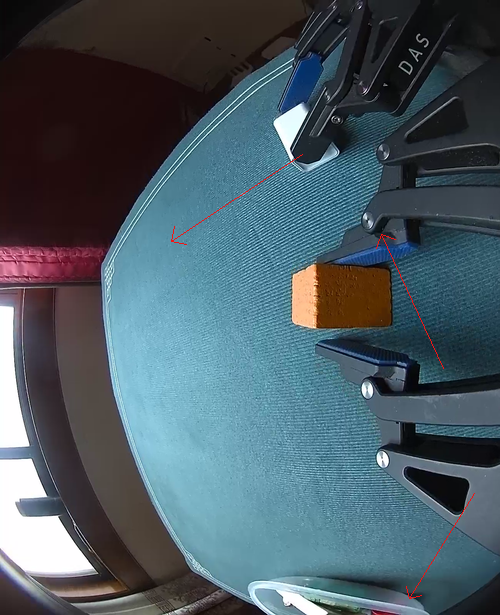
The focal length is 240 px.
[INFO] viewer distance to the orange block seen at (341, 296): 102mm
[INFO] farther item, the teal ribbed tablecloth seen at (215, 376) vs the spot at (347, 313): the teal ribbed tablecloth seen at (215, 376)
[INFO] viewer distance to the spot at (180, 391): 222mm
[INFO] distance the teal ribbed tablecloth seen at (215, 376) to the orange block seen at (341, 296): 129mm
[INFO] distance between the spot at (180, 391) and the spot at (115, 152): 646mm
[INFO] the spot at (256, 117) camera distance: 166mm
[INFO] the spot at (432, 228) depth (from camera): 91mm
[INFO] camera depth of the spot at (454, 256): 84mm
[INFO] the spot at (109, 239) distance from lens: 438mm
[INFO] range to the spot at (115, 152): 453mm
